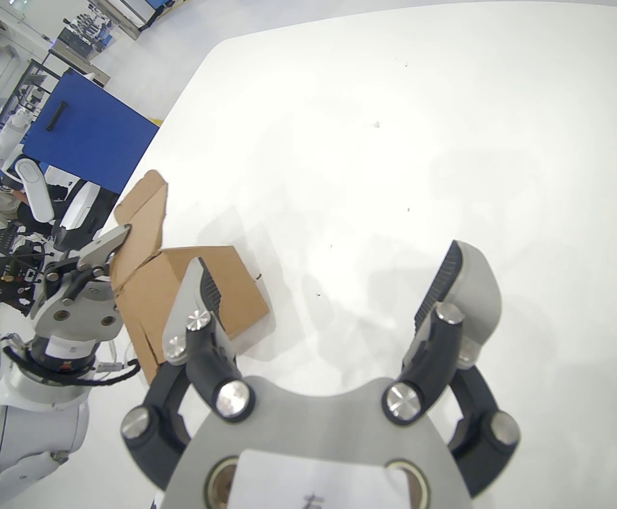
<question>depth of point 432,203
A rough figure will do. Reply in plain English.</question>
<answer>The camera is 20 cm from point 432,203.</answer>
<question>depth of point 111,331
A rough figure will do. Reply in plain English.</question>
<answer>The camera is 22 cm from point 111,331.</answer>
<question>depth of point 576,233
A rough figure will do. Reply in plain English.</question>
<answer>The camera is 15 cm from point 576,233.</answer>
